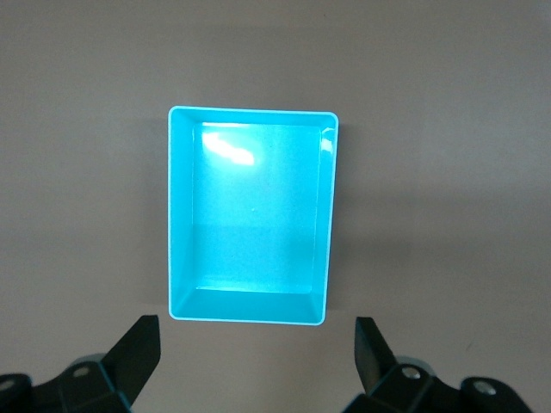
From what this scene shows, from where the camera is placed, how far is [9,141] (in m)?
0.571

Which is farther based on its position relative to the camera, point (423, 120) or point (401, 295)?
point (401, 295)

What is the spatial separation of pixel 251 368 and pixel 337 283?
0.234m

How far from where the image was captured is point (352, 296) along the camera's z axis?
2.014 feet

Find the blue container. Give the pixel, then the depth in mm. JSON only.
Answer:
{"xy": [180, 214], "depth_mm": 531}

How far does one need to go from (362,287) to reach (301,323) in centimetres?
15.2

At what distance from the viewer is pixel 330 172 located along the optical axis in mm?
502

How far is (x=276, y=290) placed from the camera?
24.14 inches

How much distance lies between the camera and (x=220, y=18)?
0.543 meters

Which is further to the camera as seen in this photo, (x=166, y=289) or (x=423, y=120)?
(x=166, y=289)

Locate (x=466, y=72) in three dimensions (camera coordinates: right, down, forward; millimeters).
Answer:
(316, -232, 556)

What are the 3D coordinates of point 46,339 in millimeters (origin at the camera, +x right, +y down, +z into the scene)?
(-437, 244, 625)

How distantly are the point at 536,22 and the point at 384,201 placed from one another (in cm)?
37.9

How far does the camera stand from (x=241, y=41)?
549 millimetres

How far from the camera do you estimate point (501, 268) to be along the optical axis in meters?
0.606

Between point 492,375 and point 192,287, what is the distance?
0.598 meters

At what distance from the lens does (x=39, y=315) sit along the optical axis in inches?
24.32
